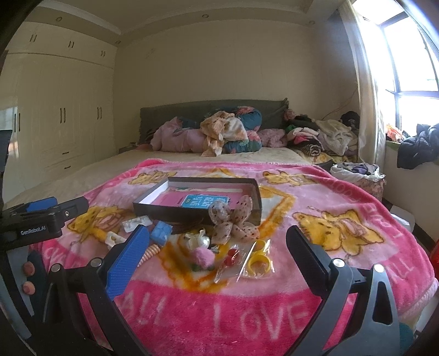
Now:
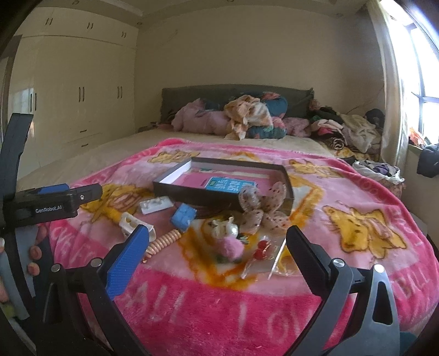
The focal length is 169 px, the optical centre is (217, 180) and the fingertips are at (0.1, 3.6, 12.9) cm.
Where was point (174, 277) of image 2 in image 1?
[156, 285]
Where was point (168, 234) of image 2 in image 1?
[148, 248]
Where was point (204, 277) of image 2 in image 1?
[182, 284]
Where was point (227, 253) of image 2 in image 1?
[199, 262]
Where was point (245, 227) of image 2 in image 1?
[216, 238]
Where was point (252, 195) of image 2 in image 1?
[220, 209]
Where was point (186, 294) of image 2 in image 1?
[167, 299]
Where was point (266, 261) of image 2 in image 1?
[235, 266]
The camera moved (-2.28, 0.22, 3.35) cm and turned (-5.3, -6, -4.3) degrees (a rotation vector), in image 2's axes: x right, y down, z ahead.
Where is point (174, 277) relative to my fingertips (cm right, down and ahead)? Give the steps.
In image 1: (156, 285)
Lens distortion: too large to triangulate
Depth ~ 18.4 cm
Right of the camera ~ -5.5 cm
Down from the camera ~ 12.4 cm
From the fingertips = (right, down, depth) - fingertips = (-5.5, 12.4, 18.4) - (0.1, 3.6, 12.9) = (-5.6, 8.8, 5.5) cm
Between the fingers? no
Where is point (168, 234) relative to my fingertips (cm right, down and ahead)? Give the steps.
In image 1: (148, 248)
Lens distortion: too large to triangulate
Depth ~ 23.9 cm
Right of the camera ~ -7.5 cm
Down from the camera ~ 8.2 cm
From the fingertips = (right, down, depth) - fingertips = (-7.5, 8.2, 23.9) - (0.1, 3.6, 12.9) = (-7.6, 4.6, 11.0) cm
Between the fingers? no
